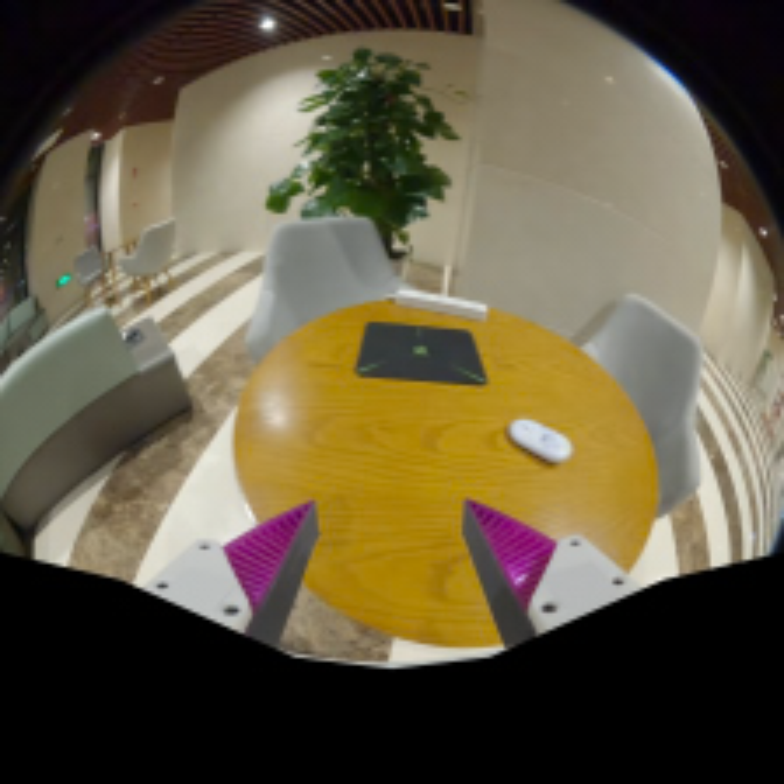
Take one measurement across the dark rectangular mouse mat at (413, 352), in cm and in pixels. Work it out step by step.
Real size ≈ 24.4 cm
Opposite edges: (360, 348), (479, 359)
Size in pixels = sqrt((479 - 360)^2 + (359 - 348)^2) = 120 px
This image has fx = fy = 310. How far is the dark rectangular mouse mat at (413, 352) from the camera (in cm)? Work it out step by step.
Depth = focal length * real size / size in pixels = 310 * 24.4 / 120 = 63.0 cm
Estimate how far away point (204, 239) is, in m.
3.76
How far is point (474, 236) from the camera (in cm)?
104.3
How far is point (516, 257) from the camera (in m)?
1.06
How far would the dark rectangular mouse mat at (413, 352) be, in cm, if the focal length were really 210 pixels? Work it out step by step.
Depth = focal length * real size / size in pixels = 210 * 24.4 / 120 = 42.7 cm
